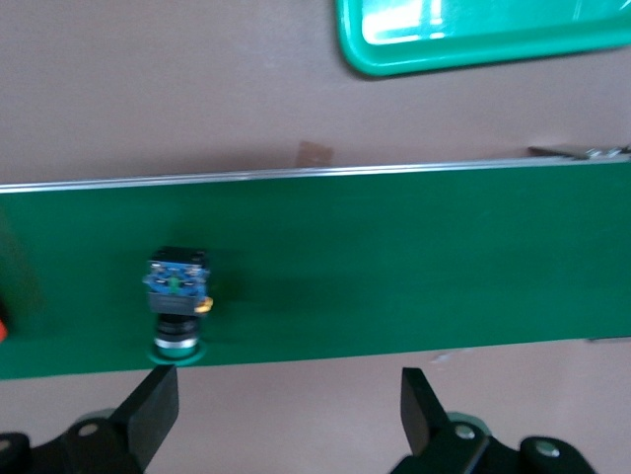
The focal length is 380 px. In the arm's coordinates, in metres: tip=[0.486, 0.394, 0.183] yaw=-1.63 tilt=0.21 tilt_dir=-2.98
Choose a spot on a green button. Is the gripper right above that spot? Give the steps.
Green button: pixel (177, 296)
Spot straight below the gripper: (293, 268)
Error right in the picture ≈ -0.074 m
Error up in the picture ≈ -0.003 m
Picture right, in the arm's axes = (cos(yaw), sin(yaw)) = (cos(-1.63), sin(-1.63)) = (-0.059, -0.998)
Picture up, in the arm's axes = (-sin(yaw), cos(yaw)) = (0.998, -0.059)
Move = error right × picture right + error up × picture up = -0.074 × (-0.059, -0.998) + (-0.003) × (0.998, -0.059) = (0.001, 0.074) m
New position = tip + move = (0.486, 0.394) + (0.001, 0.074) = (0.487, 0.468) m
Distance to move = √(0.001² + 0.074²) = 0.074 m
Lined up (within 0.02 m)? 0.074 ≥ 0.02, so no
